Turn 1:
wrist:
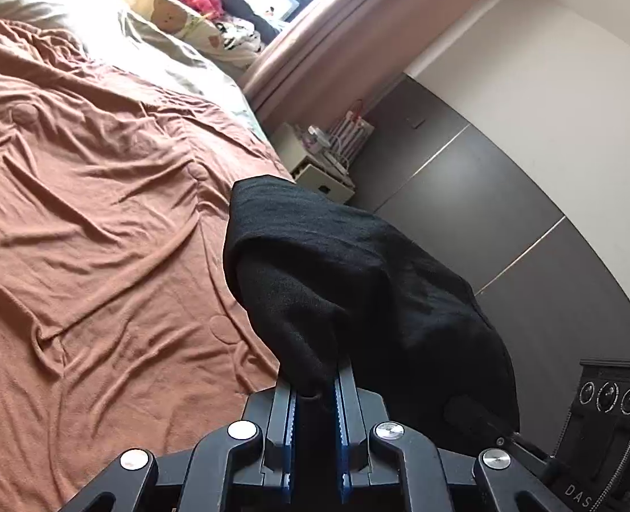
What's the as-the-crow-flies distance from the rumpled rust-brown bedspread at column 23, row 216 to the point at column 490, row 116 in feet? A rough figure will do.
About 6 feet.
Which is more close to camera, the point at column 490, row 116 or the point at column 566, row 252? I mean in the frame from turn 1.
The point at column 566, row 252.
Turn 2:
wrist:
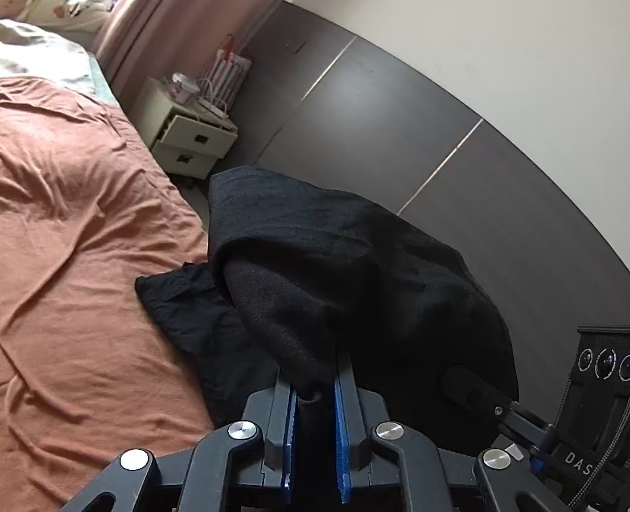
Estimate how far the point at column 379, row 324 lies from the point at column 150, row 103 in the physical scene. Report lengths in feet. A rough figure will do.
About 5 feet.
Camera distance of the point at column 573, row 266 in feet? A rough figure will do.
About 3 feet.
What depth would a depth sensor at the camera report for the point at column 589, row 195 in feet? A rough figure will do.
About 3 feet.
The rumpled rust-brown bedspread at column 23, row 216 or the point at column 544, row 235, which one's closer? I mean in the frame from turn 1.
The rumpled rust-brown bedspread at column 23, row 216.
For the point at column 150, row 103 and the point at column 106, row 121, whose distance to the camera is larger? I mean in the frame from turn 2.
The point at column 150, row 103.
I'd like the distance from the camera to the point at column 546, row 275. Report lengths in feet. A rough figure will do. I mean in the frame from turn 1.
About 4 feet.
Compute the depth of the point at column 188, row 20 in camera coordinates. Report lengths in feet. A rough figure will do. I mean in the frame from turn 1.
About 4 feet.
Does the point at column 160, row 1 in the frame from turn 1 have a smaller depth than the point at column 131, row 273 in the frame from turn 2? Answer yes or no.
No.
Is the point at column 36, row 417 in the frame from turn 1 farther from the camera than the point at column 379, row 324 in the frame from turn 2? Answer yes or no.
Yes.
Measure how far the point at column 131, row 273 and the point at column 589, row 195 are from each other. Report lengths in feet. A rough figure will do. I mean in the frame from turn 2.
About 4 feet.
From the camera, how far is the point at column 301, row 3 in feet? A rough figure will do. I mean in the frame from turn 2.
About 5 feet.
